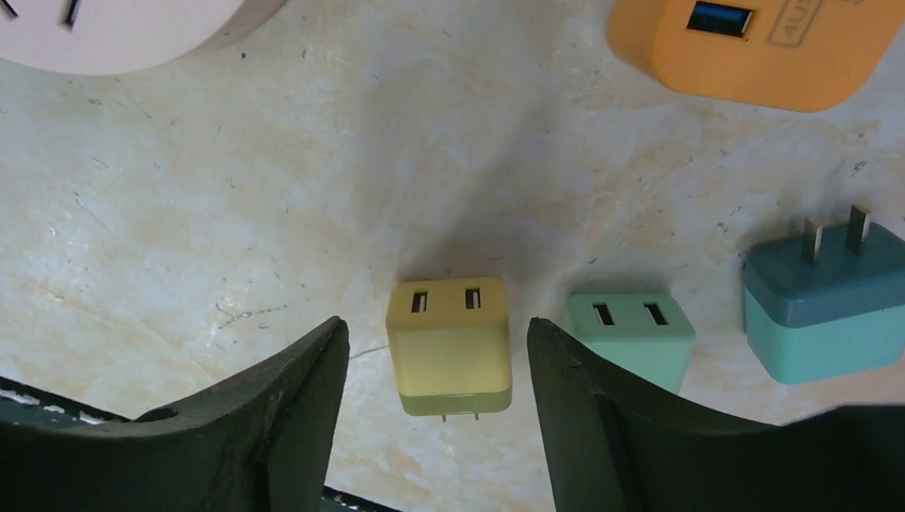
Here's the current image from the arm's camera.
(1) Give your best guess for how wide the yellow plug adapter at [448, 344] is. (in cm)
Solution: ~3.9 cm
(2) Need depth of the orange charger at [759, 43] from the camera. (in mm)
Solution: ~93 mm
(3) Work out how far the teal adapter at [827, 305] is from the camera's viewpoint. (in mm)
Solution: ~137 mm
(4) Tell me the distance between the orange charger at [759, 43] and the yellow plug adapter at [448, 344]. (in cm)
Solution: ~11.1 cm
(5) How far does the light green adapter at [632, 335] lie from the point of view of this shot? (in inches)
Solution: ~5.9 in
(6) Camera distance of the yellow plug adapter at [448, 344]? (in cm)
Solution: ~14.9 cm
